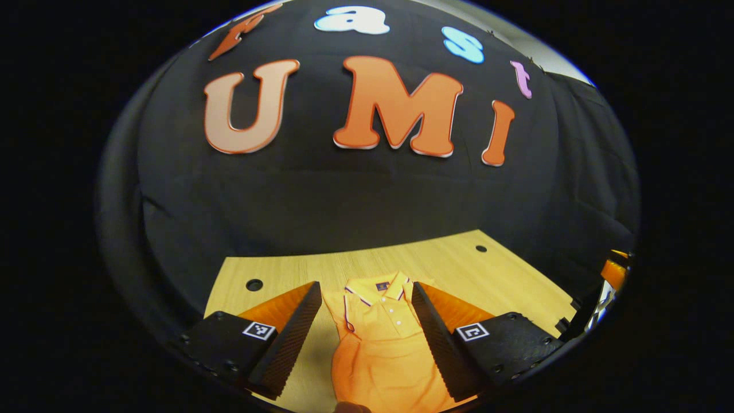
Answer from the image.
larger camera distance the orange shirt at (381, 344) or the spot at (499, 230) ... The spot at (499, 230)
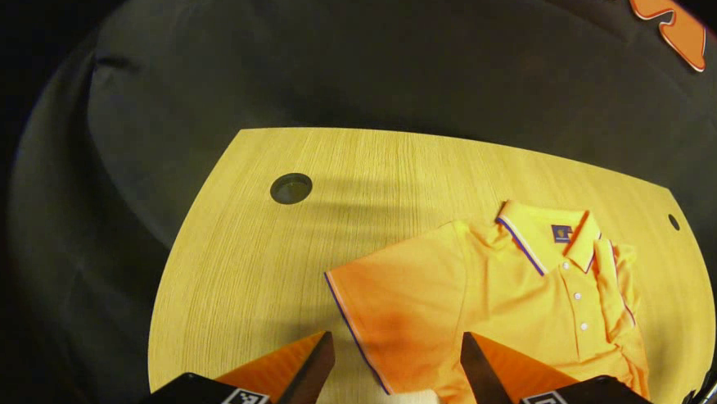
larger camera distance the spot at (264, 194) or the orange polo shirt at (521, 292) ... The spot at (264, 194)
